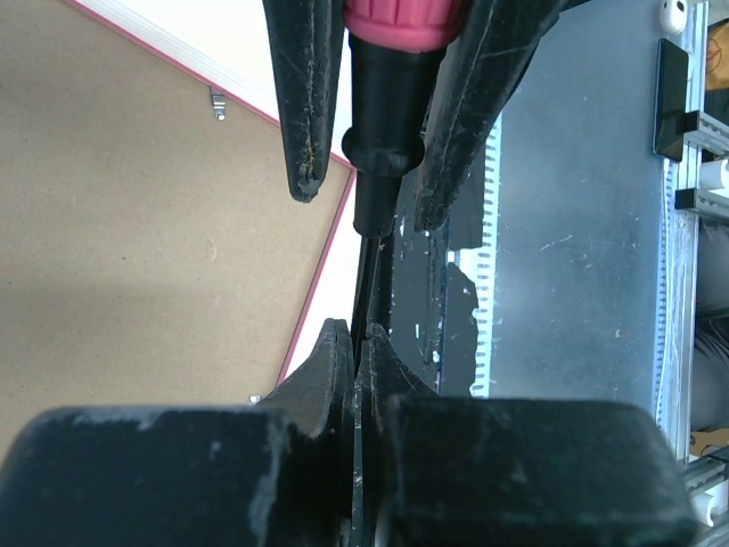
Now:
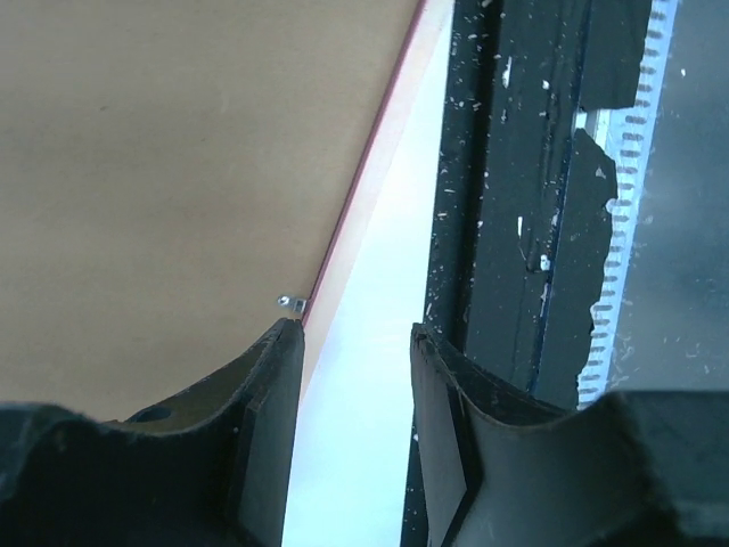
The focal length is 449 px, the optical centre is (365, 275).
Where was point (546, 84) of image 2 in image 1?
[427, 233]
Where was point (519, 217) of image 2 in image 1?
[416, 324]
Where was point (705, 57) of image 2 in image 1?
[519, 216]
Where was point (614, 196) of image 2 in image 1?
[476, 306]
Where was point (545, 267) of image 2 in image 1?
[436, 359]
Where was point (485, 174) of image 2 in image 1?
[392, 295]
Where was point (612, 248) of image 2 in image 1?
[479, 343]
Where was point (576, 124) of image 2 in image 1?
[448, 259]
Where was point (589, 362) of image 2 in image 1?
hidden
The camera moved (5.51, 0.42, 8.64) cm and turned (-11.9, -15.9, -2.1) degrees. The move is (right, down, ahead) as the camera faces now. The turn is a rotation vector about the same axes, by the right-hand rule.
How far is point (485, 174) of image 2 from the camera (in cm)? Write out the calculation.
In image 1: (392, 295)
Lens distortion: small
Corrected for the turn = (392, 295) rotated by (11.9, 15.9, 2.1) degrees = (525, 202)
Parallax in x = 525 − 485 = 40 px
Pixels from centre = 525 − 365 = 160 px
Depth = (focal length × move right − pixels from centre × move ahead) / parallax = (449 × 5.51 − 160 × 8.64) / 40 = (2473.99 − 1382.4) / 40 = 1091.59 / 40 = 27.3 cm
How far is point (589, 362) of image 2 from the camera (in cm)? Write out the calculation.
In image 1: hidden, so can't triangulate
Depth ≈ 33.5 cm
